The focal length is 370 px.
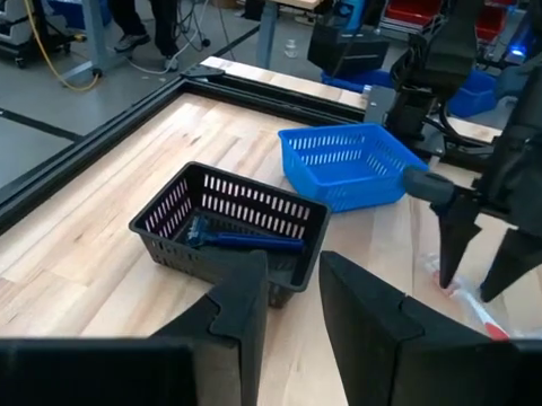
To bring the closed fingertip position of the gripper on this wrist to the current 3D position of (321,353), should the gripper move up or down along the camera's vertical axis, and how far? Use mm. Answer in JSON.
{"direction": "down", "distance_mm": 102}

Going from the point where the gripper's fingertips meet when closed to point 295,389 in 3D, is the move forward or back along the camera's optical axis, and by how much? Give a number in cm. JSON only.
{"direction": "forward", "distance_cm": 15.9}

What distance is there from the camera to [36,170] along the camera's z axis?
40.1 cm

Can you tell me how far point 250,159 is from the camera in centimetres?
49.4

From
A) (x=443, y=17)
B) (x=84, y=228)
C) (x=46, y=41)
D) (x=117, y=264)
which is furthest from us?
(x=46, y=41)

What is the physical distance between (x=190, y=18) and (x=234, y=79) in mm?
2898

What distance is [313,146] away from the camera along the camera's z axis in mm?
478

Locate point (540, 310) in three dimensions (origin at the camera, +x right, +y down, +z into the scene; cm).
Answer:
(26.6, 10.7, 36.4)

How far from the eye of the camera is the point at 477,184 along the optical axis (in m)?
0.323

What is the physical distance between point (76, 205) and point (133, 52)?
2.998 meters

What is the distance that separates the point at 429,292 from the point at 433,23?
339 mm

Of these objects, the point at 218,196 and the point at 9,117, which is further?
the point at 9,117

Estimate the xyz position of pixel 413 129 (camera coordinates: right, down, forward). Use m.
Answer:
(0.211, -0.110, 0.547)

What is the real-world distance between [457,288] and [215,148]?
33.8 centimetres

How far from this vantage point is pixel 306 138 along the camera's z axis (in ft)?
1.538

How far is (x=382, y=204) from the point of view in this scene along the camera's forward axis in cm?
45.1

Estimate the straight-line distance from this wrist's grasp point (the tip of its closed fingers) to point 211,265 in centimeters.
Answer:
20.1

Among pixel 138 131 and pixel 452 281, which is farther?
pixel 138 131

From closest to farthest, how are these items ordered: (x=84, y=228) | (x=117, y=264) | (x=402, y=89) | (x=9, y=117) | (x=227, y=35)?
(x=117, y=264) → (x=84, y=228) → (x=402, y=89) → (x=9, y=117) → (x=227, y=35)

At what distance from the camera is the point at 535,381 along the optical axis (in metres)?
0.036

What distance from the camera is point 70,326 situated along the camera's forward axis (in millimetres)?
278

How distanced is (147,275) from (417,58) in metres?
0.423

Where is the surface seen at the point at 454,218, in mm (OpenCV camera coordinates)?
(156, 13, 313)

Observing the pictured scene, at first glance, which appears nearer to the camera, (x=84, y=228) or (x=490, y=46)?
(x=84, y=228)

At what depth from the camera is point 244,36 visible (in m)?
3.459

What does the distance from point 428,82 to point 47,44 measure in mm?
2923

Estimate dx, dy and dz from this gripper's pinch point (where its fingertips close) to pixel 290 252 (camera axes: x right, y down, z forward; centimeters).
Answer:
(1.2, 3.0, 26.0)
